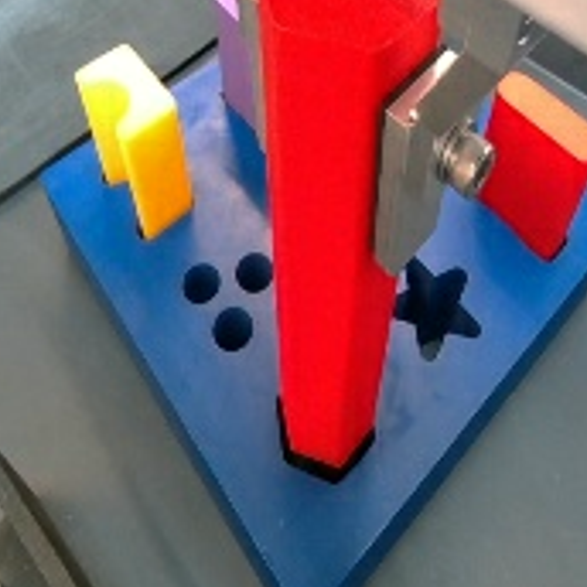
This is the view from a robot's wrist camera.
Operator: Estimate, in the real 3D scene, the distance from the blue board at 267,513 to the short red cube at 540,172. Answer in inches.
Robot: 6.7 inches
Operator: Work out whether the short red cube at 540,172 or the spot at pixel 261,513 is the more distant one.
Robot: the short red cube at 540,172
Operator: How far is the spot at pixel 138,32 away from the spot at pixel 332,329, in inches?
Robot: 12.2 inches
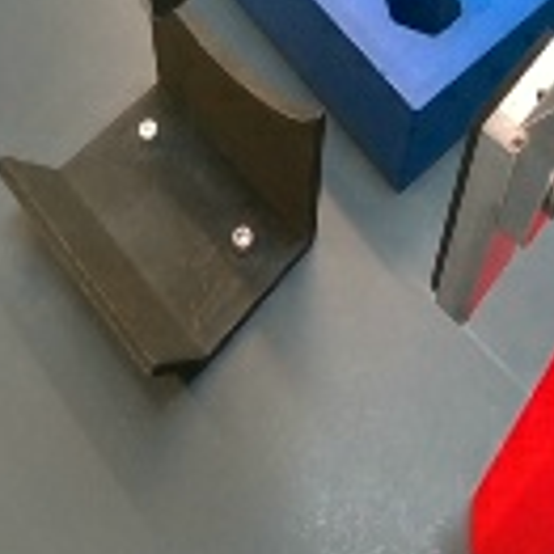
Operator: Estimate, in the real 3D scene, the distance from the spot at pixel 496,48 to the spot at pixel 310,171. Answer in inches.
Robot: 4.6 inches
Operator: Work out whether the spot at pixel 99,44 or the spot at pixel 496,48 is the more distant one.
Robot: the spot at pixel 99,44
Operator: How far is the spot at pixel 298,408 away from the spot at pixel 403,137, in inches?
Robot: 4.5 inches
